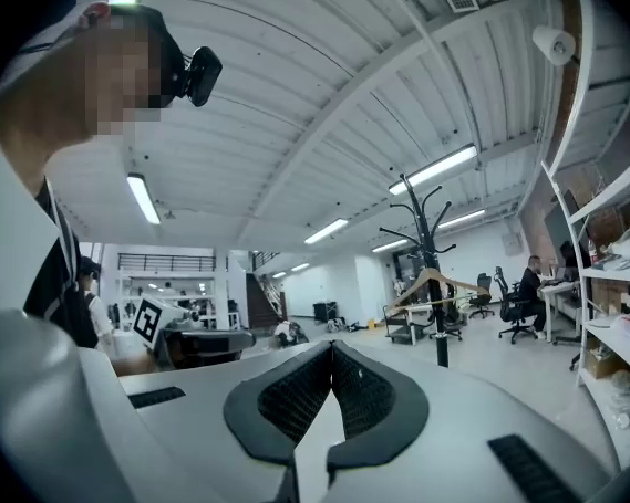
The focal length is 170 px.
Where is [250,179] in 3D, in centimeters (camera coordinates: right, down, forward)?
(-93.7, -104.4, 228.8)

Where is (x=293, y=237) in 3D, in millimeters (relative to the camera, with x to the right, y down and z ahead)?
(-562, -386, 4461)

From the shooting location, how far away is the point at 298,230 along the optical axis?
13.370ft

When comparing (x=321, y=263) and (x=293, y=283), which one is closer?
(x=321, y=263)

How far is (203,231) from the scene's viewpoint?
3.623 meters

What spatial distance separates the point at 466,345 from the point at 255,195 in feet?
14.404

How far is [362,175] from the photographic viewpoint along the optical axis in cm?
235.6

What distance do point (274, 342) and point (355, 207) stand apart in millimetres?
3877

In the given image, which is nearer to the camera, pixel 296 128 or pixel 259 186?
pixel 296 128

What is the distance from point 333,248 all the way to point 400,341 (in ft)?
11.447

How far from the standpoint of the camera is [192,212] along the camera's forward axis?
9.099ft

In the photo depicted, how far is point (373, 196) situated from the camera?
2927 mm

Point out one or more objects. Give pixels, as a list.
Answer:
- hanger [429,282]

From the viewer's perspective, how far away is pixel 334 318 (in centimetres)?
528.3

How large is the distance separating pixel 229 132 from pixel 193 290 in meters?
3.562

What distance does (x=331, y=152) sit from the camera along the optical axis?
1909 millimetres

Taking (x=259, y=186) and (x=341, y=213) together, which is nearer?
(x=259, y=186)

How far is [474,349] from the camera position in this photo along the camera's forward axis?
167.0 cm
